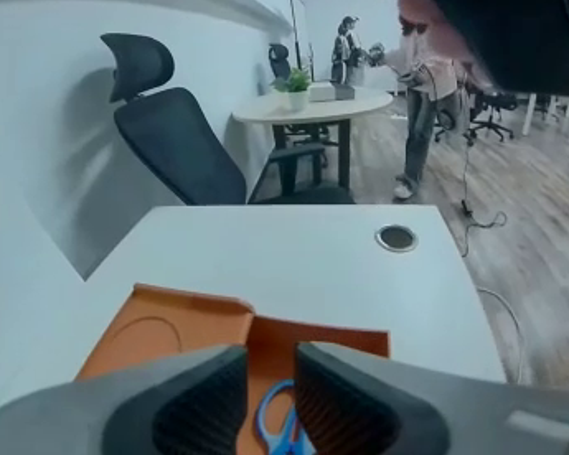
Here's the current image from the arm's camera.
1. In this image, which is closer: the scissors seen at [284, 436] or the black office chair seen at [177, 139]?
scissors
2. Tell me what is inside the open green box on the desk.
The box is orange; it holds blue-handled scissors
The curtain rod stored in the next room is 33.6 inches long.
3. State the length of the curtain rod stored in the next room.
33.6 inches
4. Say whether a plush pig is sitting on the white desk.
No, there is no plush pig on the desk.
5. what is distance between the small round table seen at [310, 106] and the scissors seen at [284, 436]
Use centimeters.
135.0
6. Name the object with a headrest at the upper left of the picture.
A black office chair
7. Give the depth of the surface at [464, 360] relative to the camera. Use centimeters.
21.4
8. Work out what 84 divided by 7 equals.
12
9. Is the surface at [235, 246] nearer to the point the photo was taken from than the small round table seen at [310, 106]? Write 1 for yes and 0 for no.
1
